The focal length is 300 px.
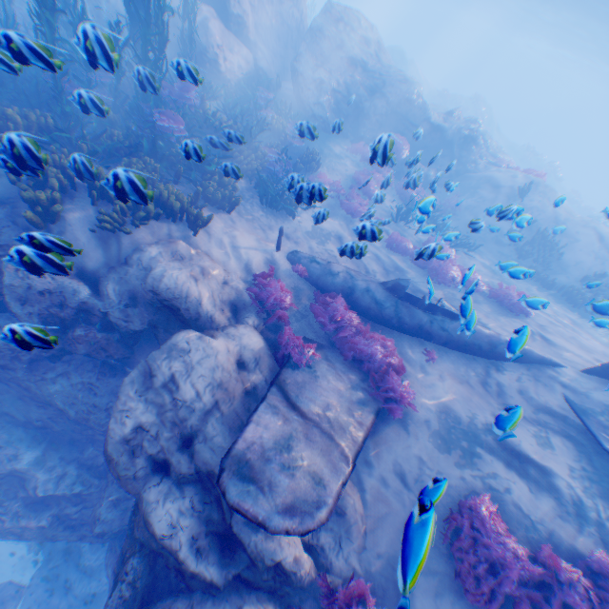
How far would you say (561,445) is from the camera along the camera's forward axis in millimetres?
6645

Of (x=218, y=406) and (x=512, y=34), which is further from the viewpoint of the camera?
(x=512, y=34)

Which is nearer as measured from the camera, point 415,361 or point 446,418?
point 446,418

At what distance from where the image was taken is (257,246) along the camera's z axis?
9.09 metres

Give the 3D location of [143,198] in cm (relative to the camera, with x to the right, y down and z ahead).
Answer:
(-243, -160, 459)

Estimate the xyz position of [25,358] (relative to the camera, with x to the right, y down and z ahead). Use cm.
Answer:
(-679, 131, 740)

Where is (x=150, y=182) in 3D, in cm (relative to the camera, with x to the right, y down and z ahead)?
(-409, -326, 811)

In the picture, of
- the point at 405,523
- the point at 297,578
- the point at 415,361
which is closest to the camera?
the point at 405,523

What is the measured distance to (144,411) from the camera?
5.68 metres

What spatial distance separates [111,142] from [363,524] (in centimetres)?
1114

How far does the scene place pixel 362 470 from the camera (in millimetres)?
6270

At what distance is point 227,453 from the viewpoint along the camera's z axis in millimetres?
4586

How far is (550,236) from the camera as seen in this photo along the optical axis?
15945 millimetres

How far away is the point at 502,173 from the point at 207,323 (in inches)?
749

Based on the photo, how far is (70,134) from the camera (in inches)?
313

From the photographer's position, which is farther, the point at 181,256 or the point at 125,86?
the point at 125,86

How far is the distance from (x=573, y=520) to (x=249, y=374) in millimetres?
6710

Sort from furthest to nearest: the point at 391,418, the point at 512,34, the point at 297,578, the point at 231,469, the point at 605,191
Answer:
1. the point at 605,191
2. the point at 512,34
3. the point at 391,418
4. the point at 297,578
5. the point at 231,469

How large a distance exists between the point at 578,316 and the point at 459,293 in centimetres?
638

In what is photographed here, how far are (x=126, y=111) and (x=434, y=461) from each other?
522 inches

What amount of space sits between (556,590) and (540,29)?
194ft

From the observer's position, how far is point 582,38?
33.6m

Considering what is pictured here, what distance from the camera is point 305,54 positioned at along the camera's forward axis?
1585 centimetres
